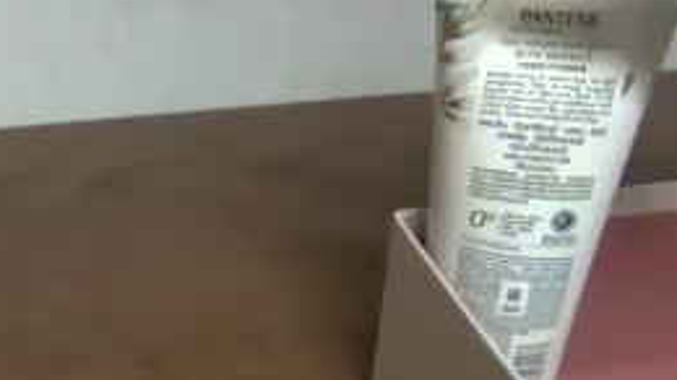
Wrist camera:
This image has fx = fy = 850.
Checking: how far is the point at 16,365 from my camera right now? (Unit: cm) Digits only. 36
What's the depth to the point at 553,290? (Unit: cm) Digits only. 29
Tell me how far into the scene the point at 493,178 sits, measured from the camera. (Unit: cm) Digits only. 28
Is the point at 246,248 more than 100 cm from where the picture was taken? nope
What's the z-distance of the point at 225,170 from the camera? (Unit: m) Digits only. 0.55
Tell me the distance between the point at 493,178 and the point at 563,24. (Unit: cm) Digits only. 5
